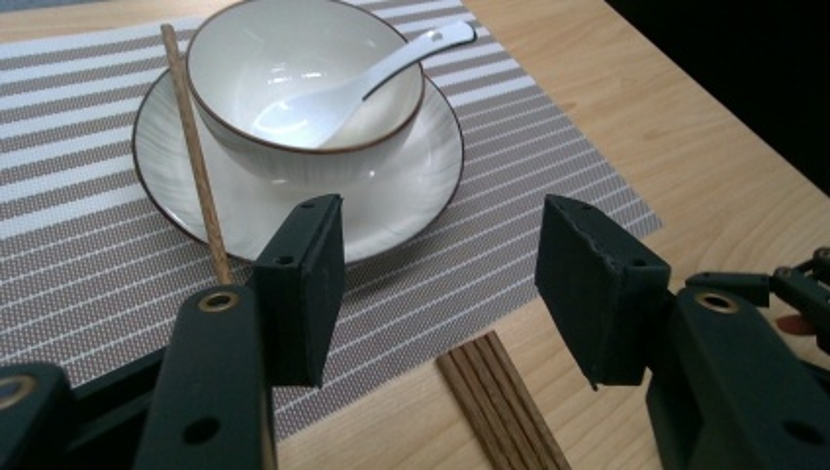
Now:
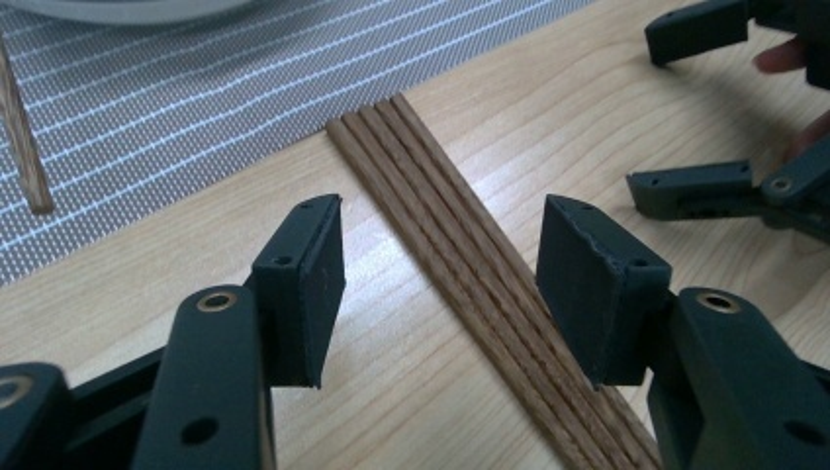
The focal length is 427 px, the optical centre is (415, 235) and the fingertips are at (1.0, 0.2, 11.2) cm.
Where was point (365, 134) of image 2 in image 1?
[467, 369]
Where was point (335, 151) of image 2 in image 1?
[445, 383]
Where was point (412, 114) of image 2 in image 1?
[502, 351]
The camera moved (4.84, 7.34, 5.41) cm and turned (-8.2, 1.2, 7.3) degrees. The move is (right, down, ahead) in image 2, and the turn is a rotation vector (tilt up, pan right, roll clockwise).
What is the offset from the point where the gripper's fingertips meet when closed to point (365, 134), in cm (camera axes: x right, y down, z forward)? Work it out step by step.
In image 1: (467, 369)
Lens distortion: small
With the camera's turn undone = (467, 369) rotated by (8.2, -1.2, -7.3) degrees = (469, 297)
Disparity in y = 297 - 134 = 163 px
Pixels from centre = 297 - 235 = 62 px
Depth = (focal length × move down - pixels from centre × move ahead) / disparity = (427 × 7.34 - 62 × 5.41) / 163 = (3134.18 - 335.42) / 163 = 2798.76 / 163 = 17.2 cm
Right of the camera = (x - centre x) × depth / focal length = (365 - 415) × 17.2 / 427 = -2.0 cm
Down from the camera = (y - centre y) × depth / focal length = (134 - 235) × 17.2 / 427 = -4.1 cm
From the fingertips = (right, down, depth) - fingertips = (-2.0, -4.1, 17.2) - (1.0, 0.2, 11.2) = (-3.0, -4.3, 6.0) cm
Would the fingertips close on that exact spot? no
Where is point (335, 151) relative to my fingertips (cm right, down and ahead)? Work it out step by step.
In image 1: (445, 383)
Lens distortion: small
With the camera's turn undone = (445, 383) rotated by (8.2, -1.2, -7.3) degrees = (449, 313)
Disparity in y = 313 - 151 = 162 px
Pixels from centre = 313 - 235 = 78 px
Depth = (focal length × move down - pixels from centre × move ahead) / disparity = (427 × 7.34 - 78 × 5.41) / 162 = (3134.18 - 421.98) / 162 = 2712.2 / 162 = 16.7 cm
Right of the camera = (x - centre x) × depth / focal length = (335 - 415) × 16.7 / 427 = -3.1 cm
Down from the camera = (y - centre y) × depth / focal length = (151 - 235) × 16.7 / 427 = -3.3 cm
From the fingertips = (right, down, depth) - fingertips = (-3.1, -3.3, 16.7) - (1.0, 0.2, 11.2) = (-4.1, -3.5, 5.5) cm
Would the fingertips close on that exact spot? no
